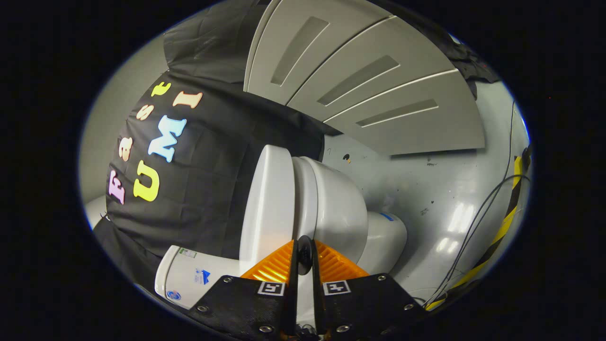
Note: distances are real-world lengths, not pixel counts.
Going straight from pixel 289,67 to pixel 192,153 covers 92.3 centimeters.
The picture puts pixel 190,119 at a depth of 77.0 centimeters.
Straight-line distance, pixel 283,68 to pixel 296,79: 3.4 centimeters.
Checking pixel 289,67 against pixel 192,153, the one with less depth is pixel 289,67.
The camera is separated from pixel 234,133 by 90.1 centimeters.
